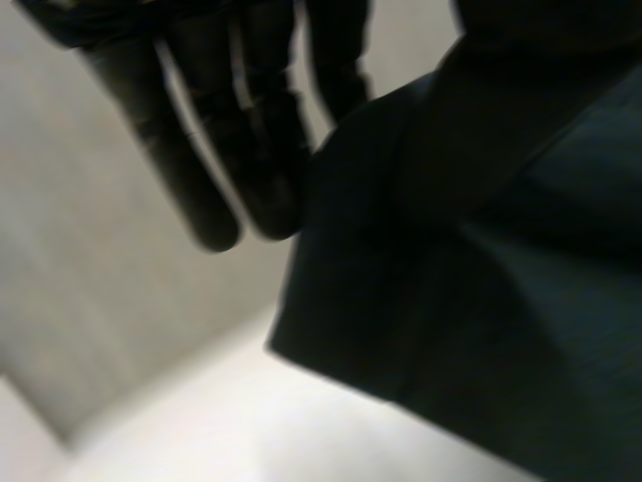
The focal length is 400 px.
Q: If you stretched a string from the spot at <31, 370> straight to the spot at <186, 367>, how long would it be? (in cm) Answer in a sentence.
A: As the crow flies, the spot at <31, 370> to the spot at <186, 367> is 22.6 centimetres.
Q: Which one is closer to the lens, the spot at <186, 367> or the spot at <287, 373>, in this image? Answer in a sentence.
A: For the spot at <186, 367> versus the spot at <287, 373>, closer to the camera is the spot at <287, 373>.
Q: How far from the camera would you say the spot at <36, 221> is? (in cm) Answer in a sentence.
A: The camera sees the spot at <36, 221> at a depth of 58.1 centimetres.
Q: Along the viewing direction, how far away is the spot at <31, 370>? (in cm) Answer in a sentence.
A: Relative to the camera, the spot at <31, 370> sits at a depth of 60.0 centimetres.
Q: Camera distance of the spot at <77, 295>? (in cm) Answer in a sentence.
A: Along the camera's viewing axis, the spot at <77, 295> is 60.8 centimetres out.
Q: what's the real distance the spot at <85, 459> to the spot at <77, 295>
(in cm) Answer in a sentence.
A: The spot at <85, 459> and the spot at <77, 295> are 24.6 centimetres apart.
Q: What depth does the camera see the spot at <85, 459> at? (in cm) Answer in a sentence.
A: The estimated depth of the spot at <85, 459> from the camera is 58.6 centimetres.
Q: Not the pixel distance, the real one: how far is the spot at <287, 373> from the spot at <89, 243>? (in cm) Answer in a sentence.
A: The 3D distance between the spot at <287, 373> and the spot at <89, 243> comes to 36.5 centimetres.
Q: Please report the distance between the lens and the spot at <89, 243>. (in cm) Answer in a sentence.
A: The spot at <89, 243> is at a depth of 60.6 centimetres.
